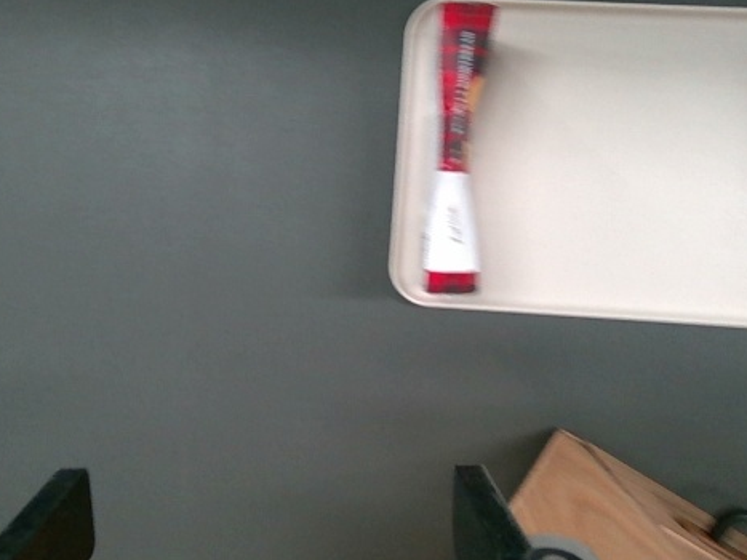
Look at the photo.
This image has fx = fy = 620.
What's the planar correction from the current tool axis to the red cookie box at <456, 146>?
11.6 cm to the right / 9.5 cm up

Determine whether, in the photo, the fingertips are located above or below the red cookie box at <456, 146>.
below

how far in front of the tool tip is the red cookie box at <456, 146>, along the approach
approximately 29.9 cm

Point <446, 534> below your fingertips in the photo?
yes

